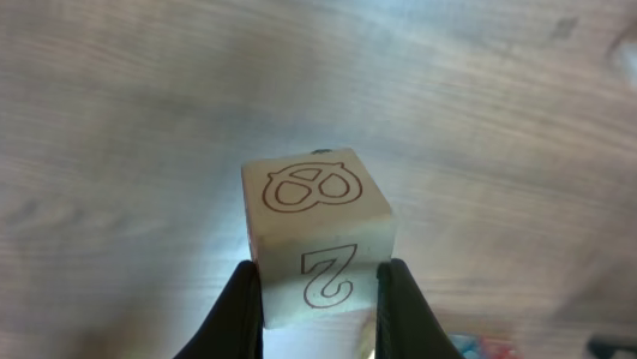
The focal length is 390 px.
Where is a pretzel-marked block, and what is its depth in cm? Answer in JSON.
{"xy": [319, 220], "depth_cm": 8.2}
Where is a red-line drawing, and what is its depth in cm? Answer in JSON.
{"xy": [330, 259], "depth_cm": 8.3}
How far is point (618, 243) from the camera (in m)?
0.282
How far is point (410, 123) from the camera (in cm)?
24.8
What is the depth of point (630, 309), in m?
0.302
